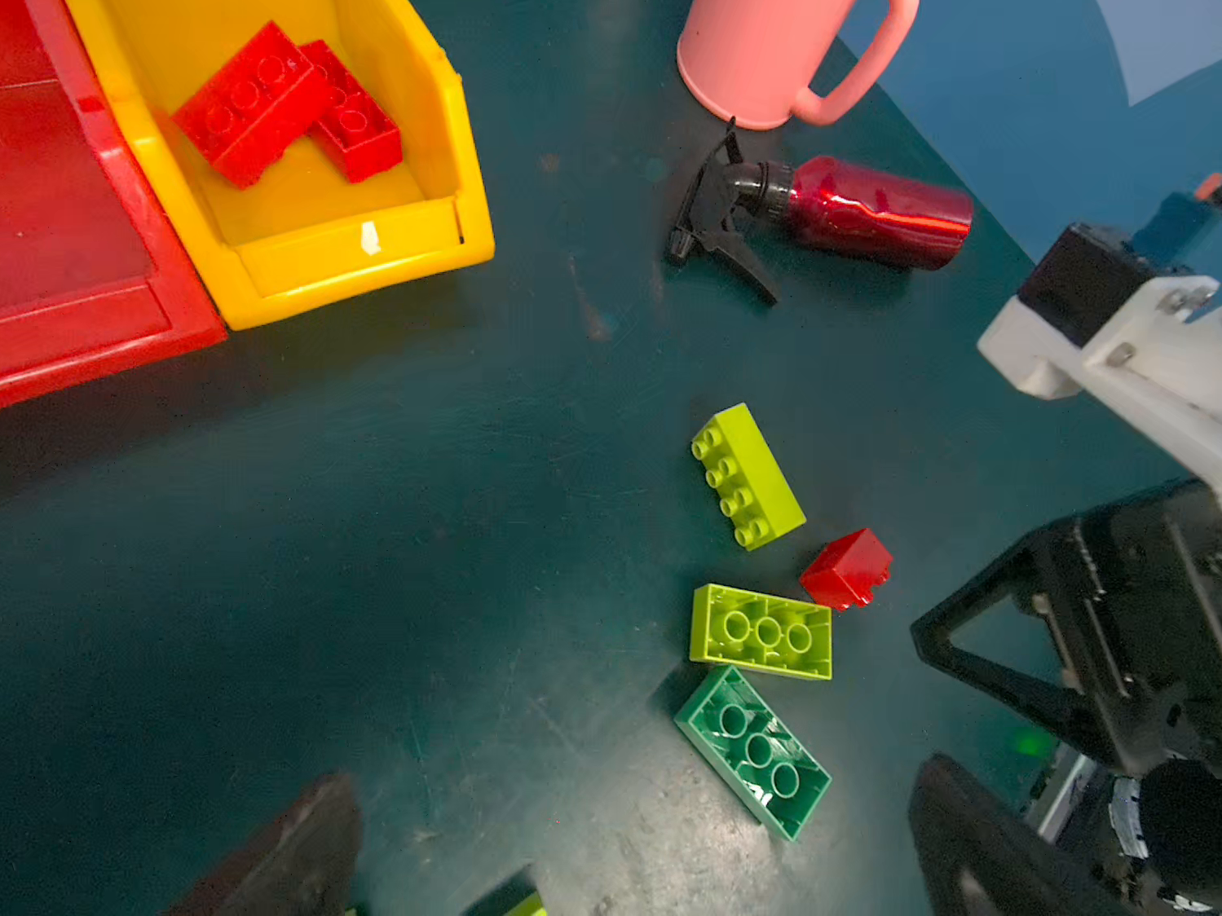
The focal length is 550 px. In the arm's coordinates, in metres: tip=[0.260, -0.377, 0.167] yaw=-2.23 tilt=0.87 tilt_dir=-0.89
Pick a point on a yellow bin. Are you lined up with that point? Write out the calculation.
Yellow bin: pixel (298, 241)
Spot straight below the gripper: (528, 721)
Error right in the image ≈ -0.105 m
Error up in the image ≈ 0.167 m
Image right, in the arm's axes = (cos(yaw), sin(yaw)) = (cos(-2.23), sin(-2.23)) = (-0.612, -0.790)
Image up, in the arm's axes = (-sin(yaw), cos(yaw)) = (0.790, -0.612)
Move = error right * image right + error up * image up = -0.105 * (-0.612, -0.790) + 0.167 * (0.790, -0.612) = (0.196, -0.019) m
Goal = tip + move = (0.260, -0.377) + (0.196, -0.019) = (0.456, -0.396) m
Distance to move = sqrt(0.196^2 + (-0.019)^2) = 0.197 m
Lined up (within 0.02 m)? 0.197 >= 0.02, so no
